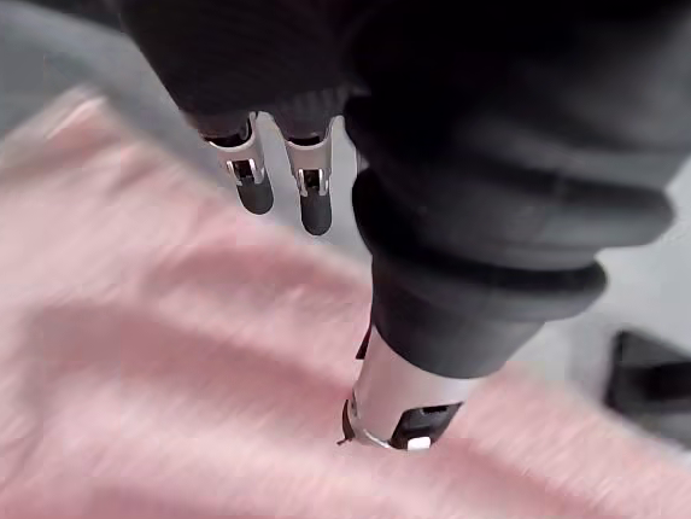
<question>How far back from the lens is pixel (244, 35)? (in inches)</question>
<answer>Approximately 2.8 inches</answer>
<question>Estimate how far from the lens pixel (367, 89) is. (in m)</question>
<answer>Approximately 0.058 meters</answer>
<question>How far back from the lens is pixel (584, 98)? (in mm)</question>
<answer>Approximately 44 millimeters</answer>
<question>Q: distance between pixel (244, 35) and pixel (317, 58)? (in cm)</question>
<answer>Approximately 1.5 centimeters</answer>
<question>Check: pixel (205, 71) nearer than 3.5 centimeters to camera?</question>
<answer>No</answer>
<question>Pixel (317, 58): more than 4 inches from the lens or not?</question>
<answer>No</answer>
